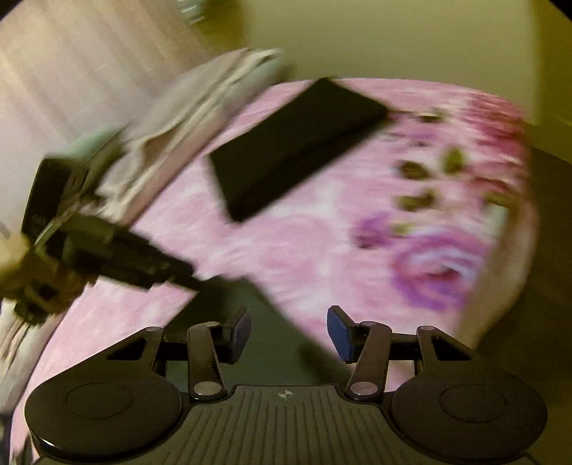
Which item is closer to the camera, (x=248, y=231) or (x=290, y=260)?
(x=290, y=260)

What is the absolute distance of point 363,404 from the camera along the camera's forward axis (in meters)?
0.05

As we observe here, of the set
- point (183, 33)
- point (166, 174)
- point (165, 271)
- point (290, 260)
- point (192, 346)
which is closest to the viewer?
point (192, 346)

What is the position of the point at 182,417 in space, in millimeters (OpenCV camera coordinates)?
(-23, 37, 46)

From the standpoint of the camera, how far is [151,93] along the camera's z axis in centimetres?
121.6

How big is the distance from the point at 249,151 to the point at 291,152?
123 mm

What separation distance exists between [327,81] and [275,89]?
1.124 feet

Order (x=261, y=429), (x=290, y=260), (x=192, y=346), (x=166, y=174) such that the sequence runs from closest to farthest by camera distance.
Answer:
(x=261, y=429)
(x=192, y=346)
(x=290, y=260)
(x=166, y=174)

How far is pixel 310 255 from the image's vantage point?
1.064 feet

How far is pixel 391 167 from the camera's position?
34.3 cm

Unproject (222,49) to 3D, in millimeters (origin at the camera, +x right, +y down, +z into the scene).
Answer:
(-406, -1259, 1312)

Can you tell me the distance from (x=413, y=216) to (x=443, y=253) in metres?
0.06

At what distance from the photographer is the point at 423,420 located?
0.139ft

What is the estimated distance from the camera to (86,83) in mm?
933

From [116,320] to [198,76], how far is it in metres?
0.74

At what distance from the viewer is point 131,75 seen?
1.08m

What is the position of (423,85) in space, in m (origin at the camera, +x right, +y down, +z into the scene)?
(0.283, -0.335, 0.421)

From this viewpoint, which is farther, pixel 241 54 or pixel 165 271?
pixel 241 54

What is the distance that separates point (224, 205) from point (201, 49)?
4.807ft

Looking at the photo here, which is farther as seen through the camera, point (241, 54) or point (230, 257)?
point (241, 54)

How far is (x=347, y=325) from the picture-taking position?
0.332 ft

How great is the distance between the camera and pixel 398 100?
421 millimetres

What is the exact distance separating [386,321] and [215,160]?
48.7cm
